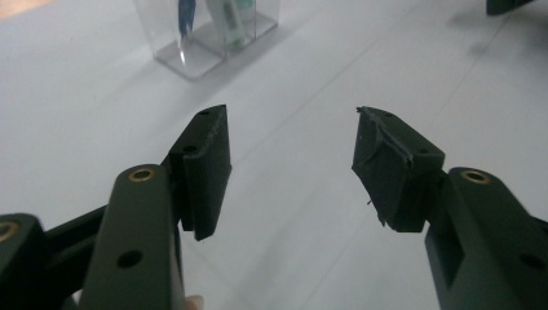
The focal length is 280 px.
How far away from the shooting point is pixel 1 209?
0.175 m

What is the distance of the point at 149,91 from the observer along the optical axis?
0.787ft

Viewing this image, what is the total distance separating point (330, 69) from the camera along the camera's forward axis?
0.268m

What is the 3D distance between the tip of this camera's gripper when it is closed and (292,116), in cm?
12.7

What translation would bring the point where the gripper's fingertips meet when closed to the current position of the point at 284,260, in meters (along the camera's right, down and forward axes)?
(0.002, 0.067, 0.059)

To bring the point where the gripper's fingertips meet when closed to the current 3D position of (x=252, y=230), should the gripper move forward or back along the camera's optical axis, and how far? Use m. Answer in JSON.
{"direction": "forward", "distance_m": 0.068}

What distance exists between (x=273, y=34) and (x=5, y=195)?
10.17 inches

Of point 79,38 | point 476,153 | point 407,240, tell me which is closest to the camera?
point 407,240

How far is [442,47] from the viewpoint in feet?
0.977

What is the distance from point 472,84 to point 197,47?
0.257 m

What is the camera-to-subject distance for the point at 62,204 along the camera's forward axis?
0.179 m

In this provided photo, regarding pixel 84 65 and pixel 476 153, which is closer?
pixel 476 153

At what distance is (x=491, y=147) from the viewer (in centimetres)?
22.4

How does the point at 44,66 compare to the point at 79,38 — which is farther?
the point at 79,38

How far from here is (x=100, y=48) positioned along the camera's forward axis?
268 mm

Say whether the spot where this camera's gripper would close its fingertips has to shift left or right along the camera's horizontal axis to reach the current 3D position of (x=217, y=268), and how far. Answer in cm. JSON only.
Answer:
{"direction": "left", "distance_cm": 3.7}

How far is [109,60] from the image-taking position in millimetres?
260

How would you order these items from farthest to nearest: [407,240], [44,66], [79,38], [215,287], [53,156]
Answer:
1. [79,38]
2. [44,66]
3. [53,156]
4. [407,240]
5. [215,287]

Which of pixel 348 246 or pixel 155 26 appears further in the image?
pixel 155 26

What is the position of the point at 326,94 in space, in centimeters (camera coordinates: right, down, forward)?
(4.6, -5.3, 24.8)

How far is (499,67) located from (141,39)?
0.363m

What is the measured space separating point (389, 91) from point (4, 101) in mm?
325

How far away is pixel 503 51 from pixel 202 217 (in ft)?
1.204

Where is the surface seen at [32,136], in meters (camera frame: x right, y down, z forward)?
(-0.180, -0.014, 0.208)

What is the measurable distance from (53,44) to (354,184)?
0.306 m

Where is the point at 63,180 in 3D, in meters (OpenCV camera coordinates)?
(-0.143, 0.017, 0.189)

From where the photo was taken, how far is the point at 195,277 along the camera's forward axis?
0.160 m
